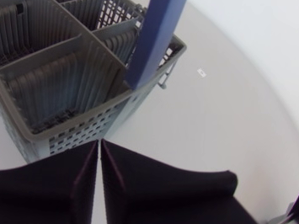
In terms of distance from the camera, does the basket at [50, 61] exceed point [99, 5]? Yes or no?
=> No.
In terms of distance from the camera, does point [149, 119] exceed point [33, 49]? Yes or no?
=> Yes.
In terms of distance from the camera, does point [230, 26] exceed point [188, 123]? Yes or no?
=> Yes.
In terms of distance from the camera, does point [151, 26] exceed point [207, 154]? Yes or no?
=> No.
What distance separates the basket at [50, 61] from point [230, 26]?
=> 56.6cm.
what's the real distance point [99, 5] to point [207, 154]
=> 24.8cm.
